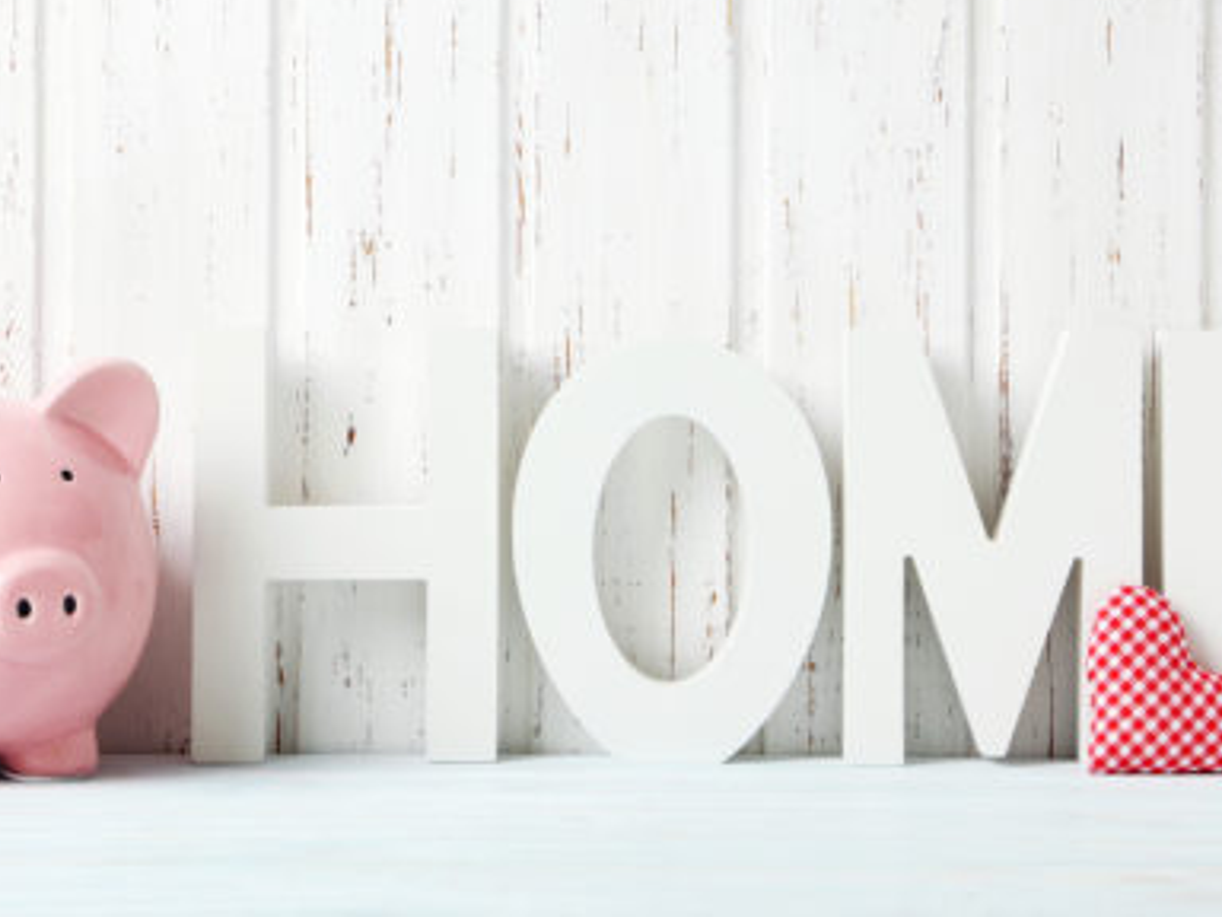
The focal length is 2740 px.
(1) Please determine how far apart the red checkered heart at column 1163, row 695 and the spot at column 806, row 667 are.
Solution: Roughly 4.1 inches in a straight line.
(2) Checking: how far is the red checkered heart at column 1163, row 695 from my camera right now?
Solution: The camera is 30.3 inches from the red checkered heart at column 1163, row 695.
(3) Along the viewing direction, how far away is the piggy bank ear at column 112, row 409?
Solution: Close to 29.9 inches.
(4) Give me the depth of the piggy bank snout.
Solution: 28.1 inches or so.
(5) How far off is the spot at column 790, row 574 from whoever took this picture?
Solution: Estimated at 31.0 inches.
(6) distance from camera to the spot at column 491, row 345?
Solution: I'd say 30.9 inches.
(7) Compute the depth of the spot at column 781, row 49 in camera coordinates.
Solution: The spot at column 781, row 49 sits about 31.9 inches away.
